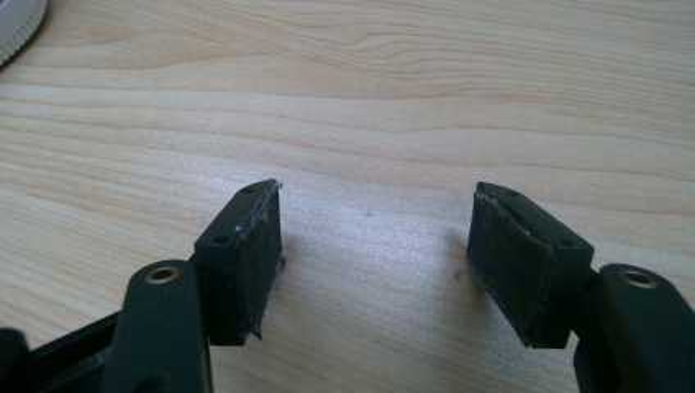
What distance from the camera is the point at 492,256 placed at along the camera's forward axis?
0.271ft

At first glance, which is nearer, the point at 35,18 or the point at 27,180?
the point at 27,180

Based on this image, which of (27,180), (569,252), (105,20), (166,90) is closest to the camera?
(569,252)

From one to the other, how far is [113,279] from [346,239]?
6.9 centimetres

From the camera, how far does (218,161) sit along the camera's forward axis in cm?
12.3

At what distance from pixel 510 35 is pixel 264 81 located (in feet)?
0.36

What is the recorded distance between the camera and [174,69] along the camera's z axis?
145 millimetres

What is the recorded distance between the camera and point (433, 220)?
113 millimetres

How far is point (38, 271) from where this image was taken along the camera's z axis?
10.3 centimetres

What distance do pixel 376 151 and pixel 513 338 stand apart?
7.1 cm

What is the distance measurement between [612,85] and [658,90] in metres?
0.02

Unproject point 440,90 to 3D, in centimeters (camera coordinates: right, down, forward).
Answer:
(3.7, -4.2, 14.0)

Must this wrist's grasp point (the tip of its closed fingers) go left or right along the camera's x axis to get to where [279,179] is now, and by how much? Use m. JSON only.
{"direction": "left", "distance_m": 0.031}

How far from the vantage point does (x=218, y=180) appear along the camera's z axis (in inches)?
4.69

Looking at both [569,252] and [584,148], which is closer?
[569,252]

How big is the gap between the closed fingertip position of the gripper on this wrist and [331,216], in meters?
0.01

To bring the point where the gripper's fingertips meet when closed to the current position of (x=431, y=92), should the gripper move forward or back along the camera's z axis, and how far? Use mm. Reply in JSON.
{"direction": "forward", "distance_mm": 27}

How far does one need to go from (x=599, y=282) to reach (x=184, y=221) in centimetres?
10.8

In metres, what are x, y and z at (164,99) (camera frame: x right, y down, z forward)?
(-0.070, -0.037, 0.137)

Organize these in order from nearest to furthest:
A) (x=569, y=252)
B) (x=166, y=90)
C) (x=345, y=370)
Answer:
(x=569, y=252), (x=345, y=370), (x=166, y=90)

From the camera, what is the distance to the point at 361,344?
9.5 cm

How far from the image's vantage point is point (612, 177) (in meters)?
0.12

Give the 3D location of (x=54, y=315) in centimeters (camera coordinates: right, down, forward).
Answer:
(-8.0, 3.3, 9.7)

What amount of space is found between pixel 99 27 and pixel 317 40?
98 millimetres

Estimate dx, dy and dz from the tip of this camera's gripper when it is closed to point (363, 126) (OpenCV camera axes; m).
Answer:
(-0.003, -0.032, 0.018)

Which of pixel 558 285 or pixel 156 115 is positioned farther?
pixel 156 115

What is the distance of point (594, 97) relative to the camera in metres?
0.14
